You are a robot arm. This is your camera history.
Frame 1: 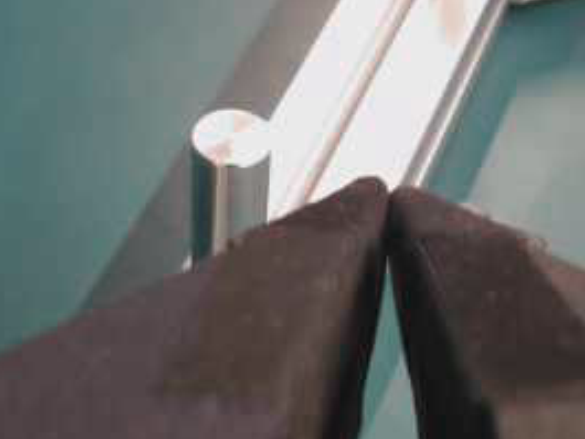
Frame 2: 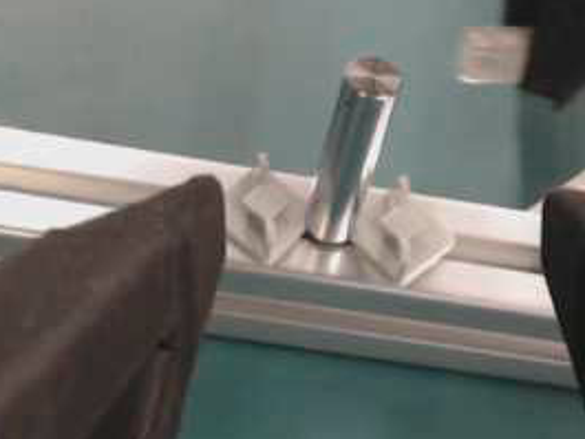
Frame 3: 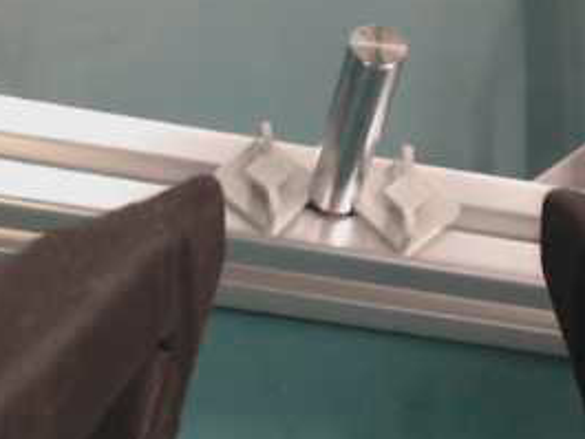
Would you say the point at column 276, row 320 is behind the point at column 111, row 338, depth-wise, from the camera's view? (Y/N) Y.
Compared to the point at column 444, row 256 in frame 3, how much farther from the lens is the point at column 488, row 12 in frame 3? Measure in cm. 9cm.
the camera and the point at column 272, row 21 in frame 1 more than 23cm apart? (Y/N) Y.
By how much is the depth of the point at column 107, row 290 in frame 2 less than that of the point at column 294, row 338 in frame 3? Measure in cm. 23cm.
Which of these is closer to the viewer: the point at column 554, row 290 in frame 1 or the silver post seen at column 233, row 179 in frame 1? The point at column 554, row 290 in frame 1.
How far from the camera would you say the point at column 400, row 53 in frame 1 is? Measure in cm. 30cm.
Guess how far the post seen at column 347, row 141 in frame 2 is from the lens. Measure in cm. 30cm.
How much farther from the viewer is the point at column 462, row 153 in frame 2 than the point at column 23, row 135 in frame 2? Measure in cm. 6cm.
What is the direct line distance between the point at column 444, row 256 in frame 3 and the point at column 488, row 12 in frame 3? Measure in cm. 12cm.
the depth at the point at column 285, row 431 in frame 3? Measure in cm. 32cm.
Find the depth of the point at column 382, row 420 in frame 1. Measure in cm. 27cm.
